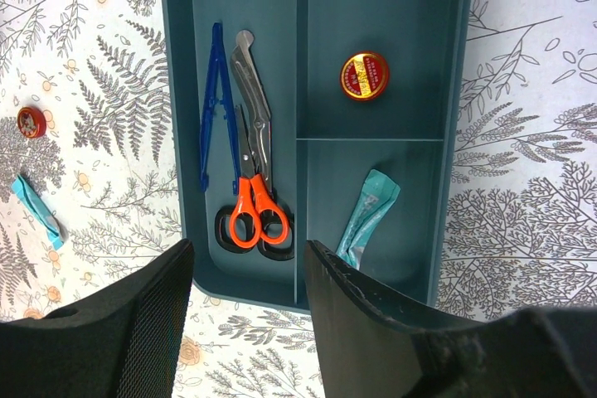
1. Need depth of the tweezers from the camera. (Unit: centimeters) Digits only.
23.3
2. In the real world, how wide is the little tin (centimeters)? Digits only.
2.5
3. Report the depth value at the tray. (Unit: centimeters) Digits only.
19.4
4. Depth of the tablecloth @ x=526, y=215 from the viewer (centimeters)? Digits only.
18.9
